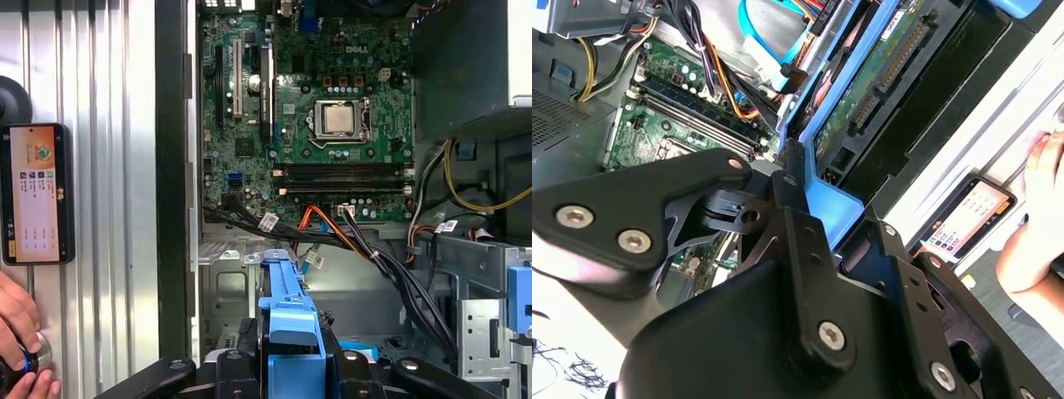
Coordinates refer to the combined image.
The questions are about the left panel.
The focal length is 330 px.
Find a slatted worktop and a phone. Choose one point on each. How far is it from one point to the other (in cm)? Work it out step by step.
Slatted worktop: pixel (107, 167), depth ≈ 39.7 cm
Phone: pixel (36, 193), depth ≈ 38.2 cm
Difference across the image ≈ 8.4 cm
Depth difference = 39.7 - 38.2 = 1.5 cm
Total distance = √(difference across the image² + depth difference²) = √(8.4² + 1.5²) = 8.5 cm
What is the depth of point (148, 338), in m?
0.398
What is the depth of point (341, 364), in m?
0.104
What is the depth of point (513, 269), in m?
0.233
